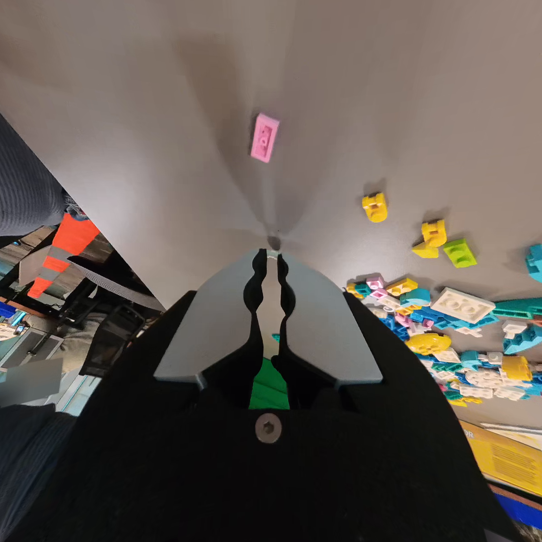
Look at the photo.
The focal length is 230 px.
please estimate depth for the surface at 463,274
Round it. Approx. 12 cm.
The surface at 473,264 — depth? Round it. Approx. 11 cm.
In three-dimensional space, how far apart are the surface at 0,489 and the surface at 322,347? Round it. Approx. 30 cm.
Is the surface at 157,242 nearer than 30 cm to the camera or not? Yes.
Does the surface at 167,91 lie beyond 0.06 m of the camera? Yes.
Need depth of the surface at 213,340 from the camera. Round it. Approx. 7 cm.
